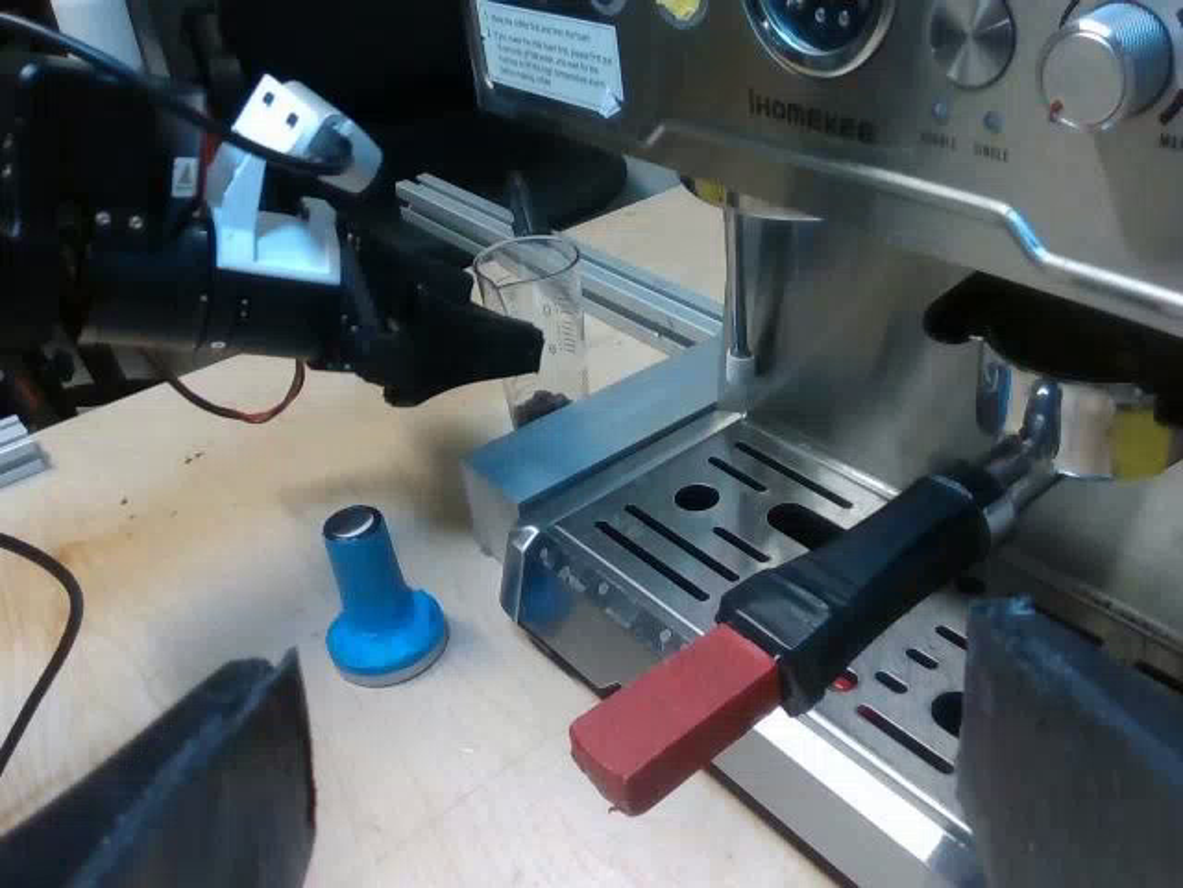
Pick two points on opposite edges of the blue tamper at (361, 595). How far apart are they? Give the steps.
True span ≈ 7.3 cm
Edges: (323, 534), (413, 676)
Span in pixels = √((413 - 323)² + (676 - 534)²) = 168 px
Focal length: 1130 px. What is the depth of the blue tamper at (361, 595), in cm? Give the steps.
Distance = focal length × true span / span in pixels = 1130 × 7.3 / 168 = 49.1 cm
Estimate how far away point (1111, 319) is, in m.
0.285
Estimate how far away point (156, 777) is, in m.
0.080
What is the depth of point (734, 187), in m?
0.294
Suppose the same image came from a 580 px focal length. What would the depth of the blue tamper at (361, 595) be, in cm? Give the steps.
Distance = focal length × true span / span in pixels = 580 × 7.3 / 168 = 25.2 cm
